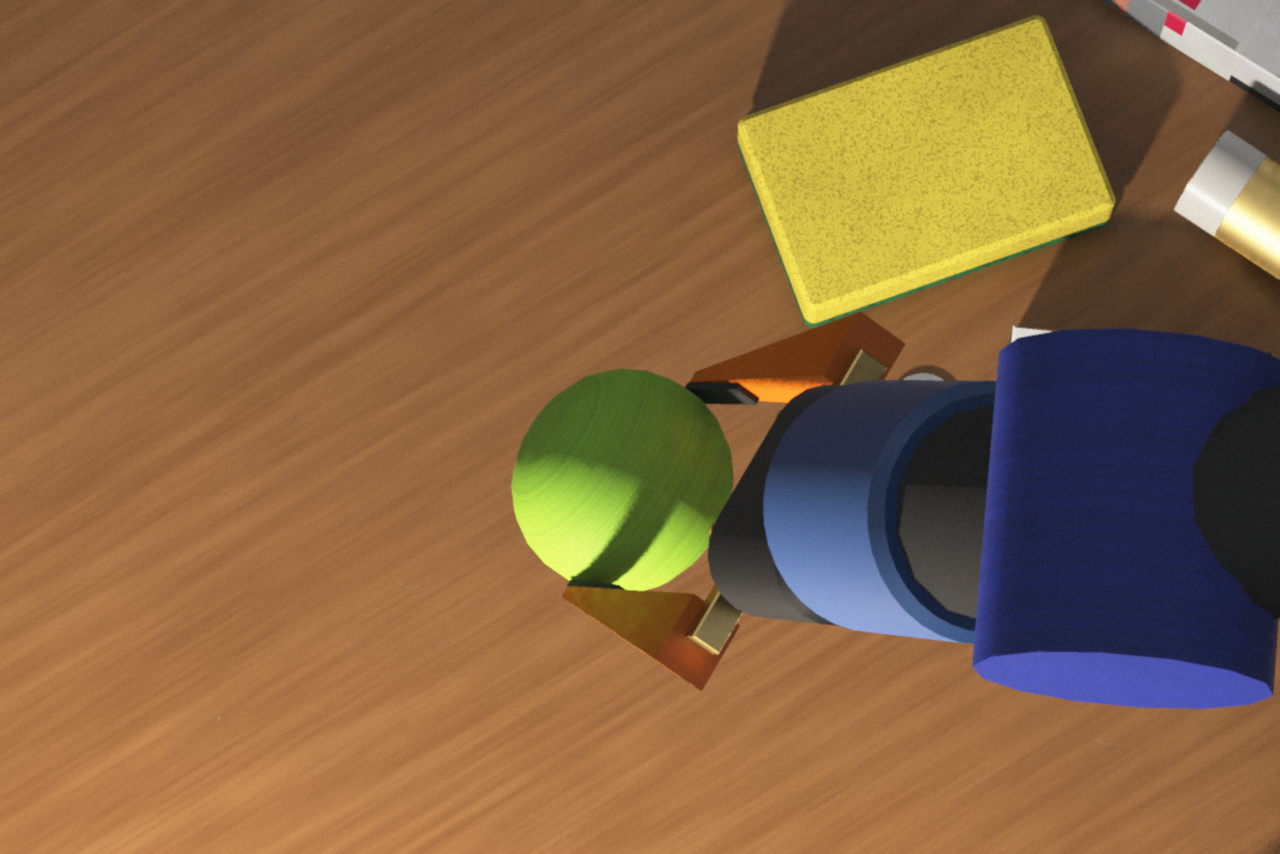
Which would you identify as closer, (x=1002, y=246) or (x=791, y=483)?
(x=791, y=483)

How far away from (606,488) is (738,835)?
1.216 ft

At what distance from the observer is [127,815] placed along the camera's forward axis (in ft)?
5.54

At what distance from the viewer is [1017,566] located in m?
1.08

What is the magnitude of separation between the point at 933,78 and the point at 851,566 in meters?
0.56

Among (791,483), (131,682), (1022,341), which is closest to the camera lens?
(1022,341)

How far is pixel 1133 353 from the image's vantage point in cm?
108.0

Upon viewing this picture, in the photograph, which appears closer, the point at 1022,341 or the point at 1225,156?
the point at 1022,341

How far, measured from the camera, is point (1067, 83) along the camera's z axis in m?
1.71

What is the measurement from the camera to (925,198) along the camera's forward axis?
1.71 metres

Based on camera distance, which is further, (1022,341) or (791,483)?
(791,483)

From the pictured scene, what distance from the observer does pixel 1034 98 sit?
1.71 m

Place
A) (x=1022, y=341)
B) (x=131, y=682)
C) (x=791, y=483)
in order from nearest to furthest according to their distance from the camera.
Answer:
(x=1022, y=341) → (x=791, y=483) → (x=131, y=682)

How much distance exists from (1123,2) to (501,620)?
304mm

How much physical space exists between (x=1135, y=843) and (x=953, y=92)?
263 millimetres

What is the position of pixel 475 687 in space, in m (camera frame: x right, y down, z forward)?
(-0.056, 0.088, 1.697)

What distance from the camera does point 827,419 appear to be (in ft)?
3.94

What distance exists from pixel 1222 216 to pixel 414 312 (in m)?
0.28

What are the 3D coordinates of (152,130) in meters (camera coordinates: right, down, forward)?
(-0.170, -0.103, 1.740)

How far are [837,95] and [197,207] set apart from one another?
0.738ft

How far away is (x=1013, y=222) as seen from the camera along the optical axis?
1.70 meters

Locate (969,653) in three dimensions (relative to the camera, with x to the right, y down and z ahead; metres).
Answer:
(0.112, 0.077, 1.698)

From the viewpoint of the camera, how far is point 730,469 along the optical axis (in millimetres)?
1360
